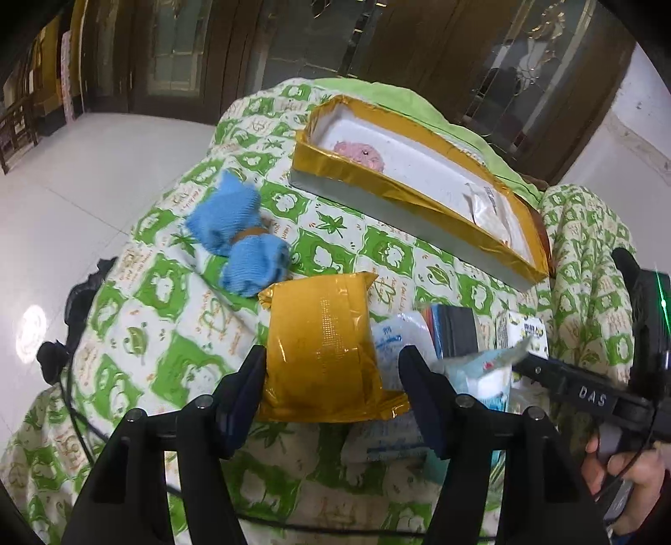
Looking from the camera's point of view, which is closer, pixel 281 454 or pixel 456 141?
pixel 281 454

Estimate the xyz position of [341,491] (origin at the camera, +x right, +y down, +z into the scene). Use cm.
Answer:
(0.3, 10.9, 10.3)

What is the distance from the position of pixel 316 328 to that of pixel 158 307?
9.9cm

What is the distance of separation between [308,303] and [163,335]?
0.282 ft

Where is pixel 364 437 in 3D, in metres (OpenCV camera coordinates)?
(0.016, 0.081, 0.118)

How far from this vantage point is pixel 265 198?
189 millimetres

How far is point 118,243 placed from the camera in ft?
1.93

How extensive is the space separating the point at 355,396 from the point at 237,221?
0.11 meters

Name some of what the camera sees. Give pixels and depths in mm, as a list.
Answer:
- blue rolled cloth (239, 243): 136 mm
- pink plush ball (361, 153): 218 mm
- gold foil pack (323, 348): 107 mm
- gold-edged white tray (415, 197): 183 mm

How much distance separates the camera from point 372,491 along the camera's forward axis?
0.10m

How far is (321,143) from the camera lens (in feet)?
0.84

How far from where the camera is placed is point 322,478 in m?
0.10

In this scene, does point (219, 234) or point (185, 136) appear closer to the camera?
point (219, 234)

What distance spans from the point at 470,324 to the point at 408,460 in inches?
3.87

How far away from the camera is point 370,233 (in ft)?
0.68

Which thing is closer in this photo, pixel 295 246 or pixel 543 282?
pixel 295 246

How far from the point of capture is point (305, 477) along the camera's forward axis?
102 mm

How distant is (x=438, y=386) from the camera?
77 mm
